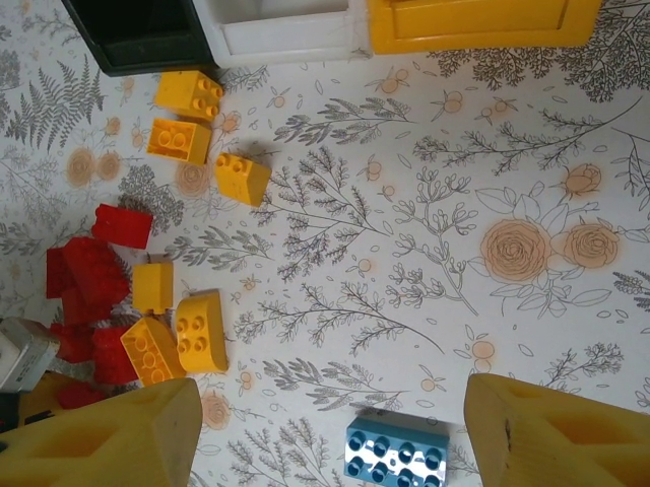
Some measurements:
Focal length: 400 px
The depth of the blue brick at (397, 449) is 9.6 in.
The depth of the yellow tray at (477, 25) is 8.8 in.
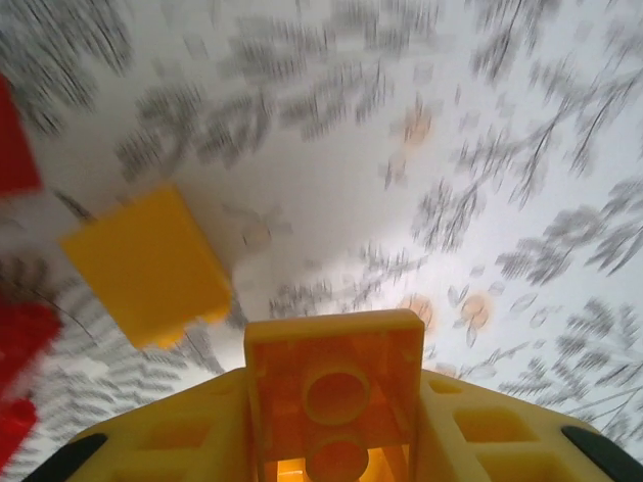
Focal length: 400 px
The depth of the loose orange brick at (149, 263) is 4.3 in.
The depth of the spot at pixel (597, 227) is 6.2 in.
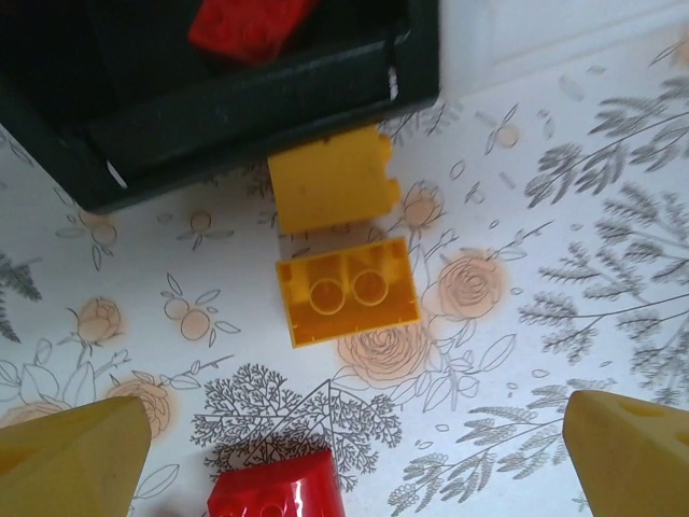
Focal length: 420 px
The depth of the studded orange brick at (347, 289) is 6.0 in.
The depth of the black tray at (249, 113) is 5.0 in.
